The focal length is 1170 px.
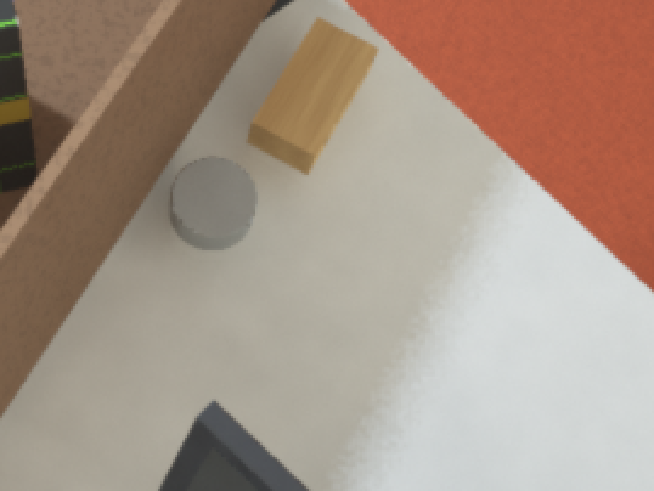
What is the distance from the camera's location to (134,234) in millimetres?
597

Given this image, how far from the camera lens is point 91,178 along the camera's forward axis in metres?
0.468

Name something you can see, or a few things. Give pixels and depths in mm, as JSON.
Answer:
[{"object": "cylinder", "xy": [212, 202], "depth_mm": 588}, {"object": "block", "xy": [312, 96], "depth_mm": 616}]

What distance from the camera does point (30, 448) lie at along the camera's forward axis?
1.803 ft

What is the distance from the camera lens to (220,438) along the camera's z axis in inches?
13.74

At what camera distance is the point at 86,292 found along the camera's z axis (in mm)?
582

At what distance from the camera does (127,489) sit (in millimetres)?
552
